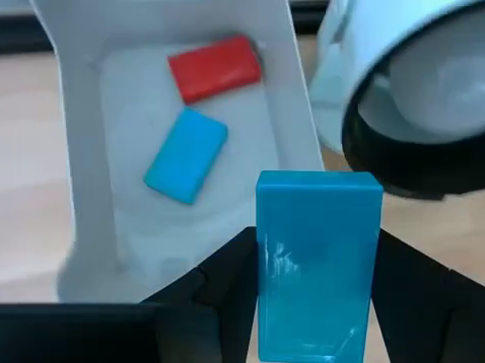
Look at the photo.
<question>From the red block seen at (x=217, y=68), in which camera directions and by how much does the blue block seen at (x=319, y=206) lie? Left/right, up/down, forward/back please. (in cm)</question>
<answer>5.6cm to the right, 9.2cm down and 15.9cm back</answer>
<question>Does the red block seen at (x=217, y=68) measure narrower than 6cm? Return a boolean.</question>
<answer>true</answer>
